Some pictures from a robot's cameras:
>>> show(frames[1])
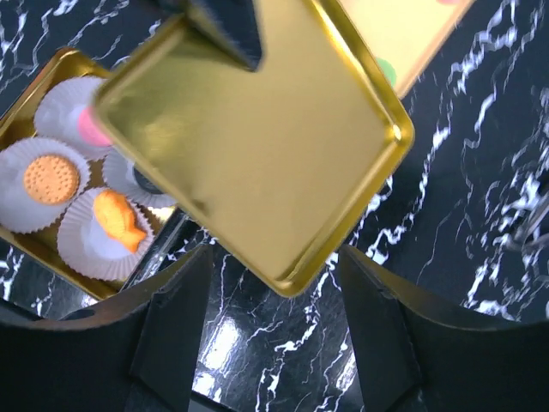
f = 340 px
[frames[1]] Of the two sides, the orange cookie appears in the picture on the left.
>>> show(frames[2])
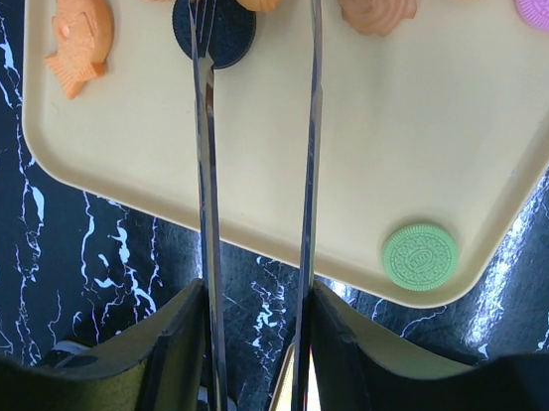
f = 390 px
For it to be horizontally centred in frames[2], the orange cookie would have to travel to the left.
